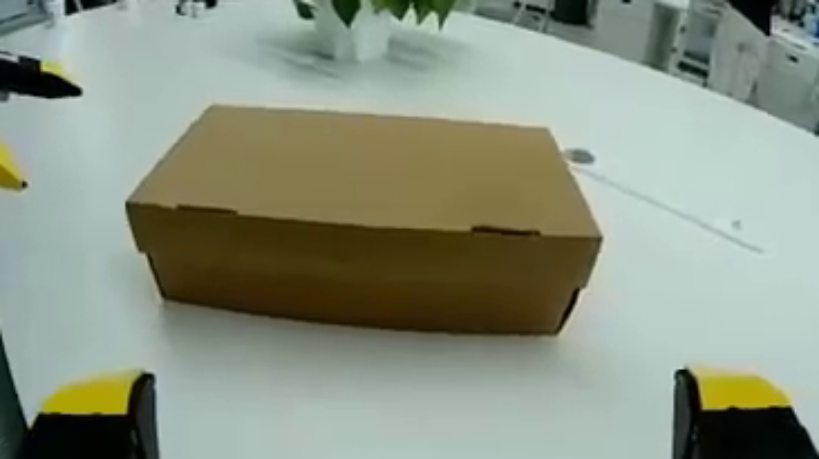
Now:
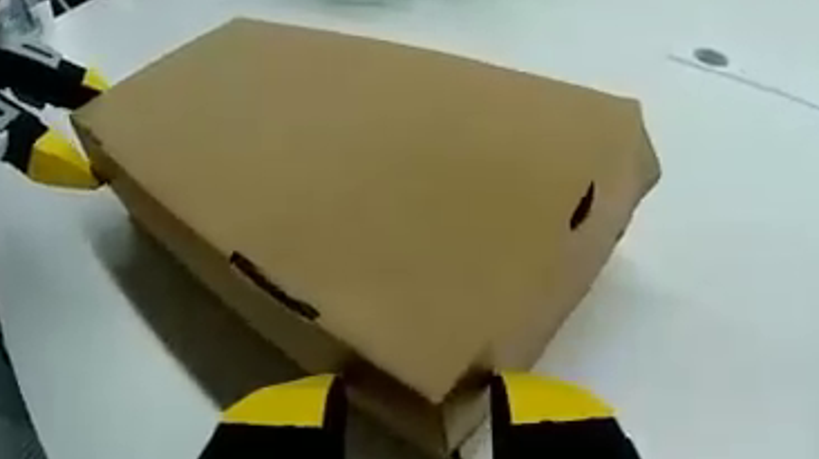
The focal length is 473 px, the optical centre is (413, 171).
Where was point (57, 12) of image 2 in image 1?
[69, 10]
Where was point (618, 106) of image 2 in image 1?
[382, 174]
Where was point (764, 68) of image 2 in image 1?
[630, 170]
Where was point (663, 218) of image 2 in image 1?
hidden
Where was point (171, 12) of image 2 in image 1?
[164, 41]
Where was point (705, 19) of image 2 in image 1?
[601, 122]
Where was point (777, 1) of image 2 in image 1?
[693, 112]
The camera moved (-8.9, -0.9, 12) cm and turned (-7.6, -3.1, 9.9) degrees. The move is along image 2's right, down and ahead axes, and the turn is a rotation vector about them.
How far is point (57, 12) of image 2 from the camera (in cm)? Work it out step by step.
Same point in image 1: (69, 10)
Lens distortion: too large to triangulate
Depth by eye: about 378.2 cm
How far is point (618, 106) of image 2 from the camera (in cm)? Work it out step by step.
Same point in image 1: (382, 174)
Lens distortion: too large to triangulate
Depth by eye: about 17.7 cm
